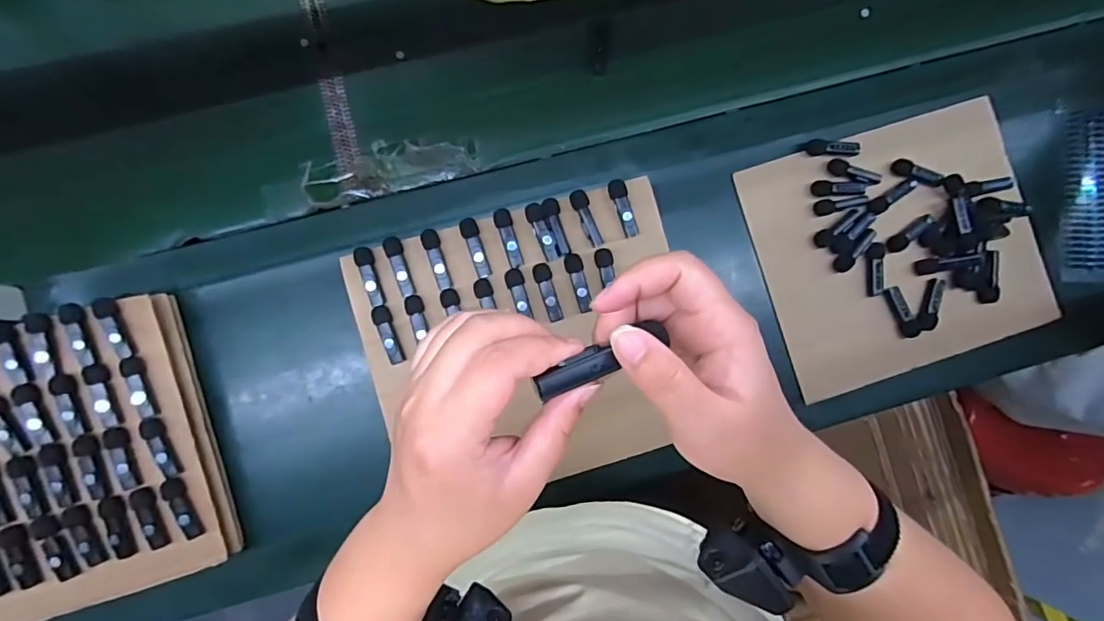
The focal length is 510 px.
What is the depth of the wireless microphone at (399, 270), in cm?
54.9
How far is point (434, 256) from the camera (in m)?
0.546
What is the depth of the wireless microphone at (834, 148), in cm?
63.1
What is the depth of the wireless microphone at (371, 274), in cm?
54.9
